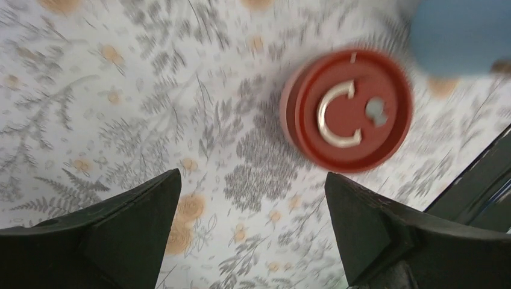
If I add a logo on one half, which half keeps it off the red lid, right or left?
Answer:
left
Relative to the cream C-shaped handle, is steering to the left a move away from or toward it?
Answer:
away from
